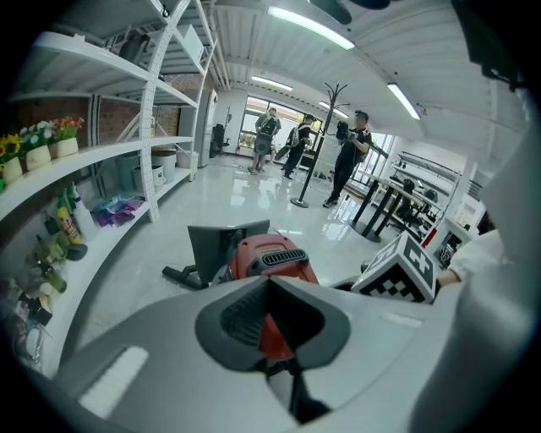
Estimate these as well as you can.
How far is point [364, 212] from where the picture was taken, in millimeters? 2465
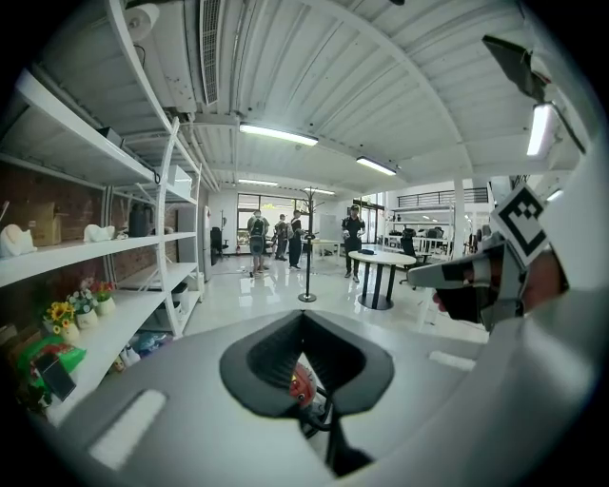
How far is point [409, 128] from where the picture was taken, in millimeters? 1673
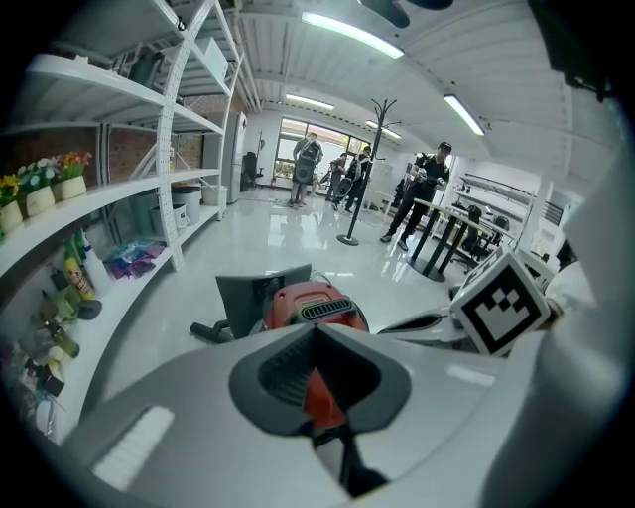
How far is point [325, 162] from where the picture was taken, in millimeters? 4739
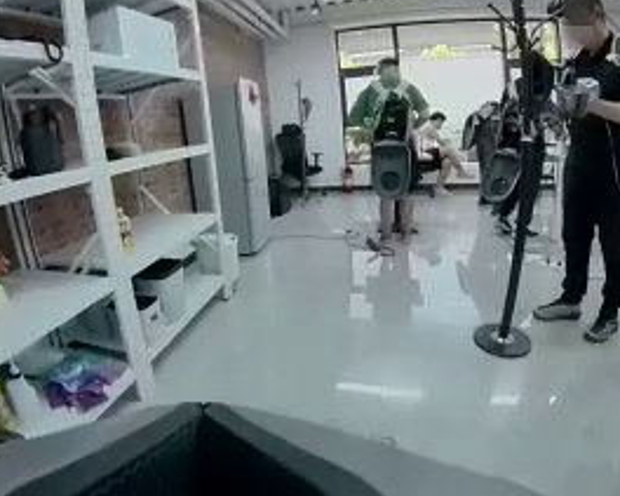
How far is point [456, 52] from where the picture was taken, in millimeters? 4776
